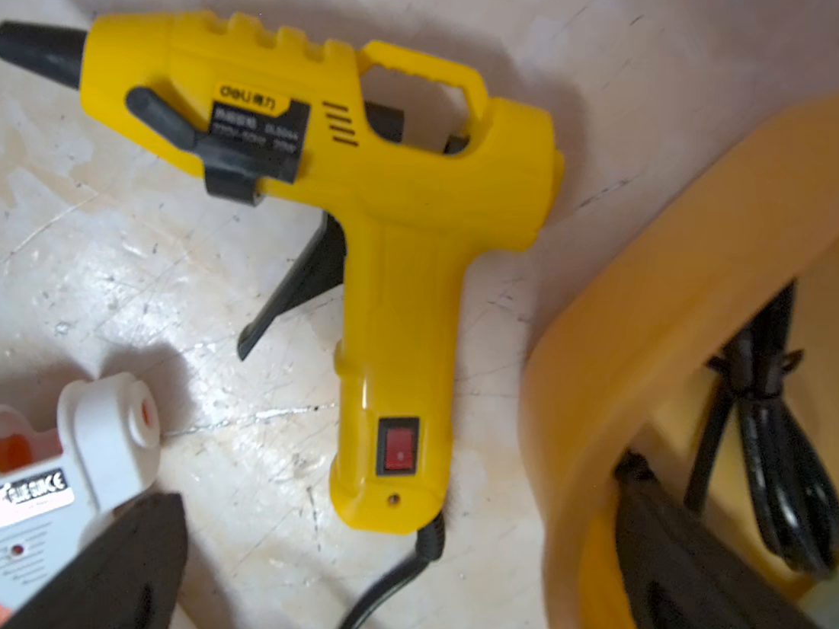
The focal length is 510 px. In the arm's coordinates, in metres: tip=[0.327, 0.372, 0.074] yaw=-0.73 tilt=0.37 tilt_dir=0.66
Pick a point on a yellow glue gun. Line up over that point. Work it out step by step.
Yellow glue gun: at (240, 101)
Going straight down, the gripper lands at: (386, 433)
Offset right in the image ≈ -0.033 m
Offset up in the image ≈ 0.078 m
Image right, in the arm's axes = (cos(yaw), sin(yaw)) = (cos(-0.73), sin(-0.73)) = (0.745, -0.667)
Image up, in the arm's axes = (-sin(yaw), cos(yaw)) = (0.667, 0.745)
Move = offset right × image right + offset up × image up = -0.033 × (0.745, -0.667) + 0.078 × (0.667, 0.745) = (0.027, 0.080) m
Target = tip + move = (0.327, 0.372) + (0.027, 0.080) = (0.354, 0.452) m
Length of the move = √(0.027² + 0.080²) = 0.084 m
Lined up before moving (within 0.02 m)? 0.084 ≥ 0.02, so no
